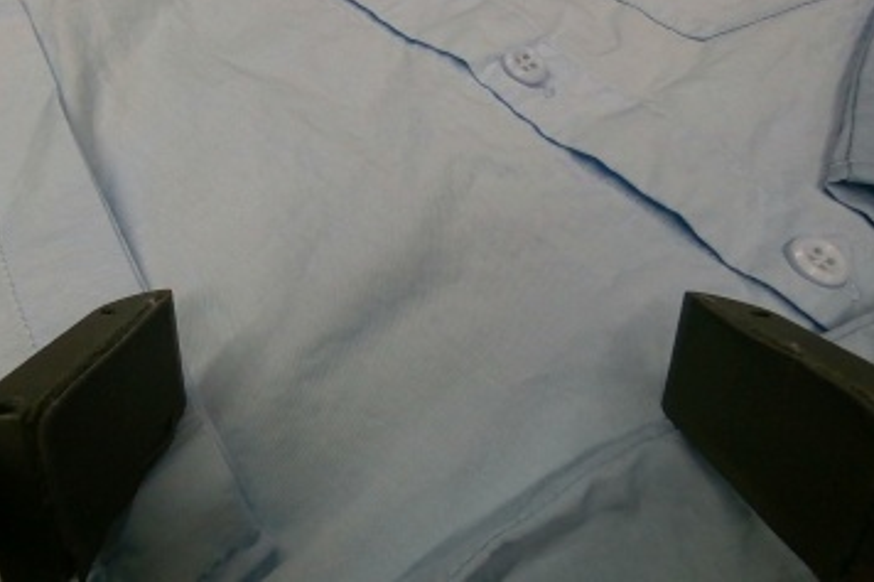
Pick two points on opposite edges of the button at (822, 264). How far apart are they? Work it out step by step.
Physical size ≈ 1.7 cm
Edges: (797, 239), (842, 284)
Size in the image = √((842 - 797)² + (284 - 239)²) = 64 px
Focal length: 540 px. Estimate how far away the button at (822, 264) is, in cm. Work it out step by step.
Depth = focal length · physical size / size in the image = 540 · 1.7 / 64 = 14.3 cm
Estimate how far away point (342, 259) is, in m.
0.136
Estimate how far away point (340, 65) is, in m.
0.192
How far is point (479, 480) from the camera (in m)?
0.100
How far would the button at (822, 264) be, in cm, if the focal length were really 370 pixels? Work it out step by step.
Depth = focal length · physical size / size in the image = 370 · 1.7 / 64 = 9.8 cm
